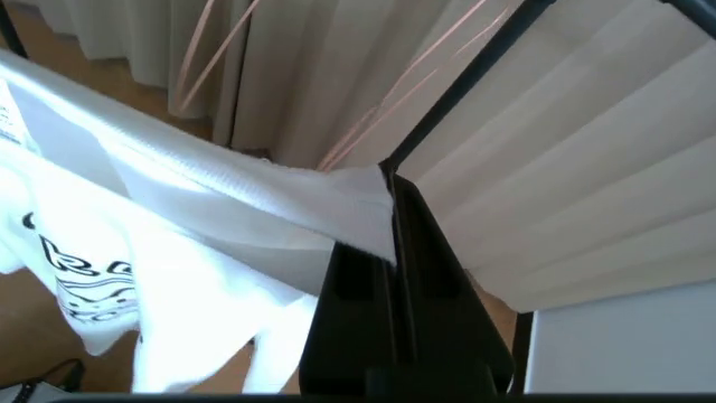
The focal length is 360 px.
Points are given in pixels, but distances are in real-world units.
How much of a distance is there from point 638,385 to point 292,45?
133.7 centimetres

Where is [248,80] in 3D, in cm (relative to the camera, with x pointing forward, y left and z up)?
(104.5, 30.8, 34.6)

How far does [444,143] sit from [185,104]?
0.90 metres

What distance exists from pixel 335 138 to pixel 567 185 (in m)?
0.68

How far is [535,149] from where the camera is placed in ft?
2.90

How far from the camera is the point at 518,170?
0.95 meters

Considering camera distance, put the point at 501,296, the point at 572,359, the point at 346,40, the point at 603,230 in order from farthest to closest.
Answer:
the point at 501,296 > the point at 572,359 > the point at 603,230 > the point at 346,40

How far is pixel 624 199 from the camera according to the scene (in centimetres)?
89.3

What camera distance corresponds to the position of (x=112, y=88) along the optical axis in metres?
1.29

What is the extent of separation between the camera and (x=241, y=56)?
0.98m

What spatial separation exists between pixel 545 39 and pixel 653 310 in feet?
3.03

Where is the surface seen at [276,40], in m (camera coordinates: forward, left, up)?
(0.937, 0.204, 0.412)

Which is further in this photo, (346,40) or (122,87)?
(122,87)

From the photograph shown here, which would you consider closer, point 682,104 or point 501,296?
point 682,104

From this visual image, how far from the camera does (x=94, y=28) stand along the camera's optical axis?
118.3 centimetres

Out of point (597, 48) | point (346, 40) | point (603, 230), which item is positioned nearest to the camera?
point (597, 48)

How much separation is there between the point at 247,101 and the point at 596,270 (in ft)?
4.02

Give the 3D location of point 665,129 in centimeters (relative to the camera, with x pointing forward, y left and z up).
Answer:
(72.5, -62.3, 14.2)

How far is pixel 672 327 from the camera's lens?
3.321 ft

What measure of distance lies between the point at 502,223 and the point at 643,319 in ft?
1.65

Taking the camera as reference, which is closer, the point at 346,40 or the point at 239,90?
the point at 346,40

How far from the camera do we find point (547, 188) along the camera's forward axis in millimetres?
971

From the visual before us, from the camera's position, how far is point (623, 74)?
680 mm
